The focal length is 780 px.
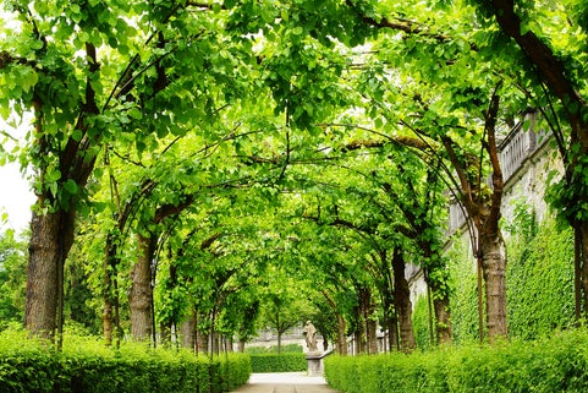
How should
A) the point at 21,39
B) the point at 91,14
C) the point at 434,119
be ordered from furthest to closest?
the point at 434,119
the point at 21,39
the point at 91,14

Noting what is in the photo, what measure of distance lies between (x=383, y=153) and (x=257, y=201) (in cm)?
305

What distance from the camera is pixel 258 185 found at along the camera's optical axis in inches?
530

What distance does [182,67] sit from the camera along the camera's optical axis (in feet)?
25.6

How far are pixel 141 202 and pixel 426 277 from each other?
5.61m

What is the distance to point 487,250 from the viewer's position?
10.8 meters

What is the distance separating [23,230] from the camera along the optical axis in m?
32.9

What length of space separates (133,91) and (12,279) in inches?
1269

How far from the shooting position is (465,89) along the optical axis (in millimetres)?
9190

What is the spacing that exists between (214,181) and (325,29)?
19.2 feet

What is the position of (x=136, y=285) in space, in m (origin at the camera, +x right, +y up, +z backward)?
(-3.10, -1.75, -15.30)

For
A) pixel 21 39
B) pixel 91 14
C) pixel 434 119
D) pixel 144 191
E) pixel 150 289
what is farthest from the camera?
pixel 150 289

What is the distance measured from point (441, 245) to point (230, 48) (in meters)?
7.52

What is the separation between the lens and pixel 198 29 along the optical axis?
800cm

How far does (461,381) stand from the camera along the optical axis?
9.63 m

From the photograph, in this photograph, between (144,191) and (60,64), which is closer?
(60,64)

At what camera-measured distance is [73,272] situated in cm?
3599

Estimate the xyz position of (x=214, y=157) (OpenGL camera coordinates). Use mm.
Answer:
(-1326, 652, -13034)

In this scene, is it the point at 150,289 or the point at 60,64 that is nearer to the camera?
the point at 60,64

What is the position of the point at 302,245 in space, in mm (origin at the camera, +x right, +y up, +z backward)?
(221, -1287, -20659)

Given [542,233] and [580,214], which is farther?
[542,233]

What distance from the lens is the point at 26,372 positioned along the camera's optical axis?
22.0 feet

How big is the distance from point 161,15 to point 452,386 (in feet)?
19.2
